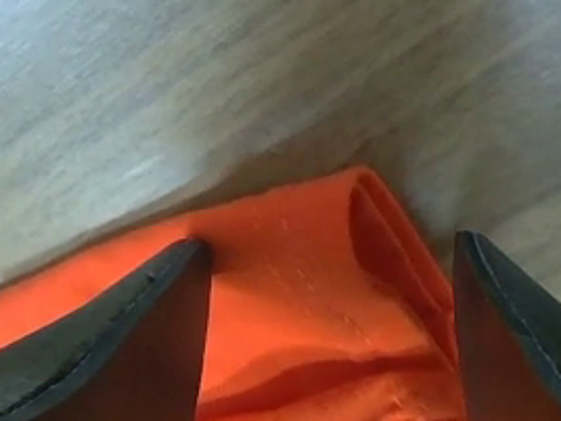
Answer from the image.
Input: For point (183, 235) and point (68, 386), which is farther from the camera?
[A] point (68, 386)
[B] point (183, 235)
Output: [B]
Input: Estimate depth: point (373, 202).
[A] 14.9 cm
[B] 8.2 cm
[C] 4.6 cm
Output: [A]
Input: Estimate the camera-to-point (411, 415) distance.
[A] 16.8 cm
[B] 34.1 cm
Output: [A]
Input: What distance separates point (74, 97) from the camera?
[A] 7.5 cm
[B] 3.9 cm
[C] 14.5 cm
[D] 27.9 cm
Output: [C]
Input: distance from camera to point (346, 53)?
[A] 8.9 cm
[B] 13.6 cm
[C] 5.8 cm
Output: [B]
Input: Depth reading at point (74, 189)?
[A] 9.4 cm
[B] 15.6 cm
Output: [B]
